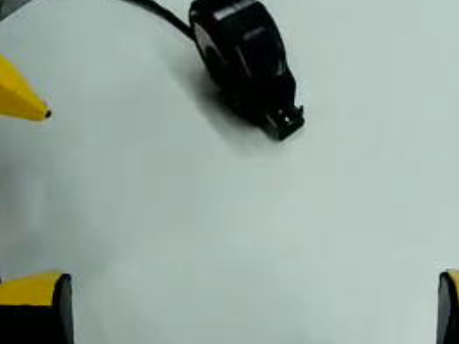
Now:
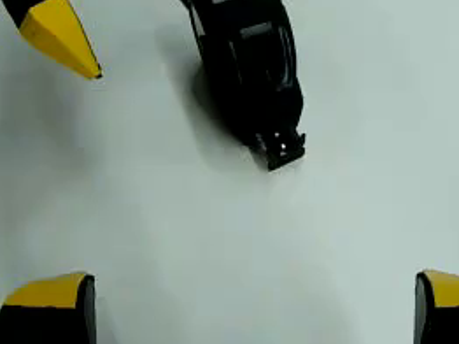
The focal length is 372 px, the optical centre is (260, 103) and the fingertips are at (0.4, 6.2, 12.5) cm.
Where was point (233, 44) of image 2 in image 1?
[239, 48]
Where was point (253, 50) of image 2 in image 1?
[254, 49]
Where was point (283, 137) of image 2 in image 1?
[286, 112]
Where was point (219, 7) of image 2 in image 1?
[223, 22]
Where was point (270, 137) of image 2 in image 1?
[276, 115]
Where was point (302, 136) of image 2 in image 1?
[300, 108]
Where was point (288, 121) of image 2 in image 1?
[287, 100]
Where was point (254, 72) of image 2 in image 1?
[258, 67]
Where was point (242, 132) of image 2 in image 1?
[252, 116]
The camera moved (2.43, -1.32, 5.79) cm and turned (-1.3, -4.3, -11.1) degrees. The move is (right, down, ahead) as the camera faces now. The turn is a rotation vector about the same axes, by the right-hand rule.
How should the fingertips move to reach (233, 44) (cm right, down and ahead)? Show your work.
Same point in image 1: (239, 48)
Lens distortion: small
Without the rotation = (239, 48) rotated by (1.3, 4.3, 11.1) degrees = (279, 39)
Shift in x = 279 − 233 = 46 px
Pixels from centre = 279 − 260 = 19 px
Depth = (focal length × move right − pixels from centre × move ahead) ÷ shift = (372 × 2.43 − 19 × 5.79) ÷ 46 = (903.96 − 110.01) ÷ 46 = 793.95 ÷ 46 = 17.3 cm
Right of the camera = (x − centre x) × depth ÷ focal length = (233 − 260) × 17.3 ÷ 372 = -1.3 cm
Down from the camera = (y − centre y) × depth ÷ focal length = (44 − 103) × 17.3 ÷ 372 = -2.7 cm
Offset = (right, down, depth) − fingertips = (-1.3, -2.7, 17.3) − (0.4, 6.2, 12.5) = (-1.7, -8.9, 4.8) cm
If I closed now, would that point be between the fingertips? no
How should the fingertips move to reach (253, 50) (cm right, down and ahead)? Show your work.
Same point in image 1: (254, 49)
Lens distortion: small
Without the rotation = (254, 49) rotated by (1.3, 4.3, 11.1) degrees = (293, 43)
Shift in x = 293 − 253 = 40 px
Pixels from centre = 293 − 260 = 33 px
Depth = (focal length × move right − pixels from centre × move ahead) ÷ shift = (372 × 2.43 − 33 × 5.79) ÷ 40 = (903.96 − 191.07) ÷ 40 = 712.89 ÷ 40 = 17.8 cm
Right of the camera = (x − centre x) × depth ÷ focal length = (253 − 260) × 17.8 ÷ 372 = -0.3 cm
Down from the camera = (y − centre y) × depth ÷ focal length = (50 − 103) × 17.8 ÷ 372 = -2.5 cm
Offset = (right, down, depth) − fingertips = (-0.3, -2.5, 17.8) − (0.4, 6.2, 12.5) = (-0.7, -8.7, 5.3) cm
If I closed now, would that point be between the fingertips? no
